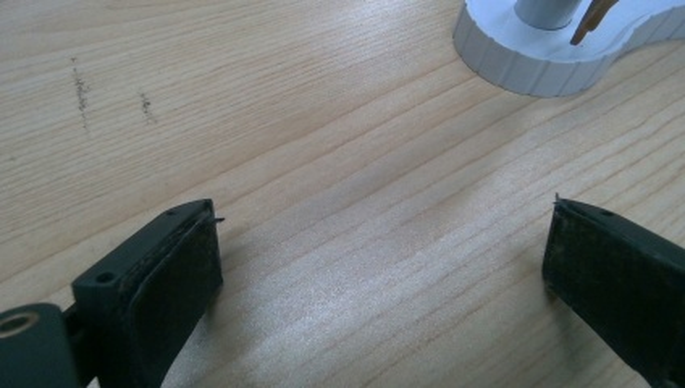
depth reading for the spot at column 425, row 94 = 12.5 centimeters
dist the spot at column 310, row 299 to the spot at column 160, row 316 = 3.9 centimeters
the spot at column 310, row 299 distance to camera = 9.3 centimeters
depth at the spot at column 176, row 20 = 14.5 centimeters
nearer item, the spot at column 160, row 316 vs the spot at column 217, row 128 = The spot at column 160, row 316
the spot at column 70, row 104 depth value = 12.5 centimeters
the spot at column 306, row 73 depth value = 13.0 centimeters
